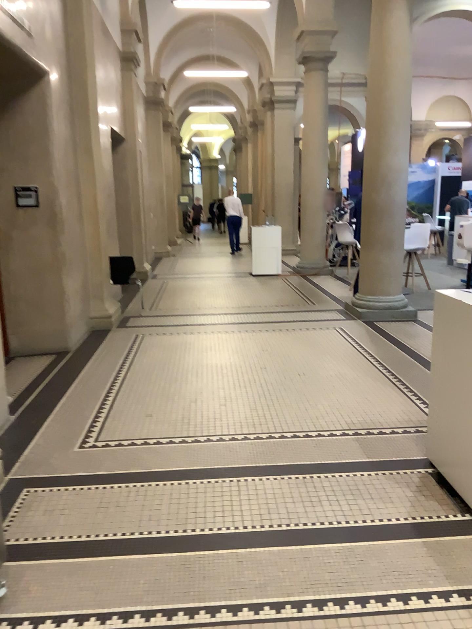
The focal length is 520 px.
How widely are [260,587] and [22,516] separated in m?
1.22

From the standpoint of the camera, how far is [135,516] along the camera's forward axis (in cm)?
249

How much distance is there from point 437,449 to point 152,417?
184cm

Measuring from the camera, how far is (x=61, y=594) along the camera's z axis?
78.9 inches

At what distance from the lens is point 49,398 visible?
13.1 ft

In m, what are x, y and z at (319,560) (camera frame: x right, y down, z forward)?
(0.35, 1.04, 2.16)

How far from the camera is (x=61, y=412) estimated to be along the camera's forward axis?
3707 mm

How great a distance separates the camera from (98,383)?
14.0ft

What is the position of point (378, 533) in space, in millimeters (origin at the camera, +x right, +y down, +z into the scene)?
(635, 998, 2309)

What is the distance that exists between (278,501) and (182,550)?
0.57 meters

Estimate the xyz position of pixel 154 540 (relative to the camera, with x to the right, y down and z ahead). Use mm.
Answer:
(-354, 1030, 2309)

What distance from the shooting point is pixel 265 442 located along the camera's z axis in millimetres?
3229

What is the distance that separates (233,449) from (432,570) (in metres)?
1.33

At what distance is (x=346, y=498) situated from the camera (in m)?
2.60

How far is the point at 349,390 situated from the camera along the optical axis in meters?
4.02

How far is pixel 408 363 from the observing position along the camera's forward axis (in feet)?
14.7

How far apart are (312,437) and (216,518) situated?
1.02m
